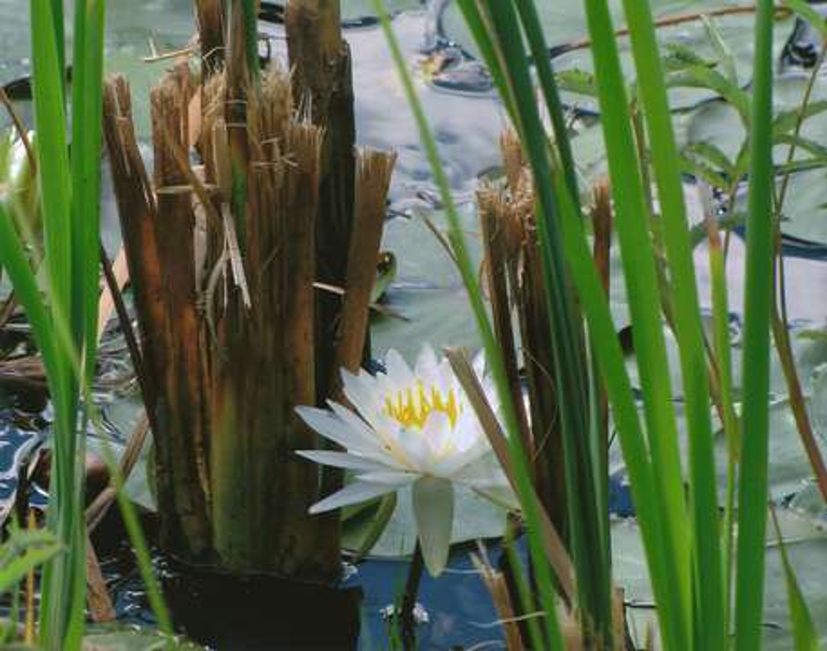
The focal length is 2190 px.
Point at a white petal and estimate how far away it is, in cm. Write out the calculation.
Location: (433, 519)
Edges: (431, 478), (437, 575)
Size in the image = sqrt((437 - 431)**2 + (575 - 478)**2) = 97 px
Physical size ~ 5.4 cm
Depth = focal length * physical size / size in the image = 2190 * 5.4 / 97 = 121.9 cm
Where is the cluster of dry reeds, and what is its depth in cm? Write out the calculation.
Location: (529, 311)
Edges: (514, 134), (558, 528)
Size in the image = sqrt((558 - 514)**2 + (528 - 134)**2) = 396 px
Physical size ~ 22.3 cm
Depth = focal length * physical size / size in the image = 2190 * 22.3 / 396 = 123.3 cm
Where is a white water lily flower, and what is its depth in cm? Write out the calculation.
Location: (409, 443)
Edges: (346, 371), (453, 519)
Size in the image = sqrt((453 - 346)**2 + (519 - 371)**2) = 183 px
Physical size ~ 10.0 cm
Depth = focal length * physical size / size in the image = 2190 * 10.0 / 183 = 119.7 cm
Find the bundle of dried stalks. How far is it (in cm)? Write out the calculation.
Location: (241, 308)
Edges: (203, 4), (252, 568)
Size in the image = sqrt((252 - 203)**2 + (568 - 4)**2) = 566 px
Physical size ~ 32.6 cm
Depth = focal length * physical size / size in the image = 2190 * 32.6 / 566 = 126.1 cm
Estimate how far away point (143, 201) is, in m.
1.251
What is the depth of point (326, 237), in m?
1.311
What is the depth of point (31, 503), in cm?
136.3
